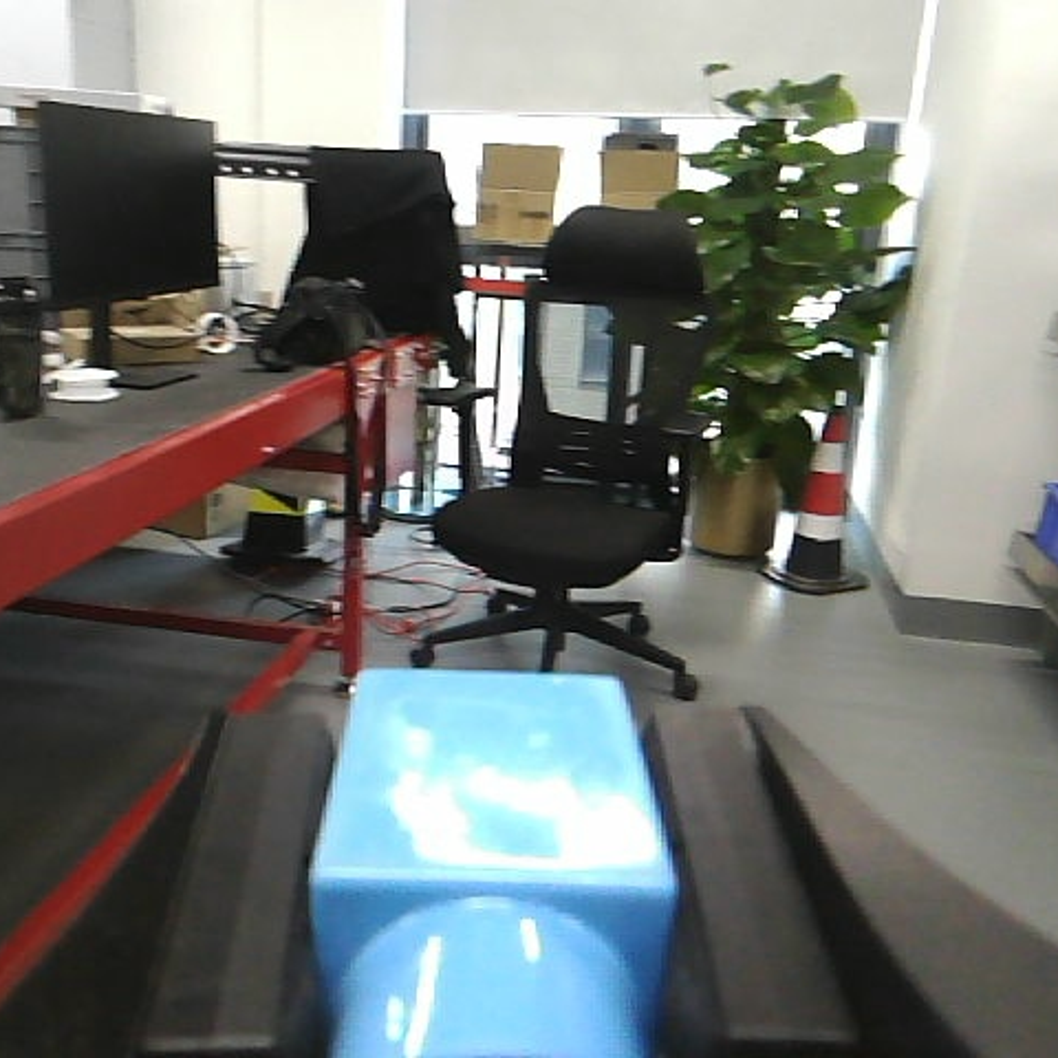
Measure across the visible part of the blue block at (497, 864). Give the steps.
Real size ≈ 2.8 cm
Edge pixels: (314, 864), (671, 864)
Size in pixels = 671 - 314 = 357 px
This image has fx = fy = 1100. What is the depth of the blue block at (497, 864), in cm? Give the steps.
Distance = focal length × real size / size in pixels = 1100 × 2.8 / 357 = 8.6 cm
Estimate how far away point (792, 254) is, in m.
2.935
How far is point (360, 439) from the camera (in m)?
2.262
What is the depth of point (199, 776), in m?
0.098
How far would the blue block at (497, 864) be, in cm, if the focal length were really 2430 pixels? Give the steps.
Distance = focal length × real size / size in pixels = 2430 × 2.8 / 357 = 19.1 cm
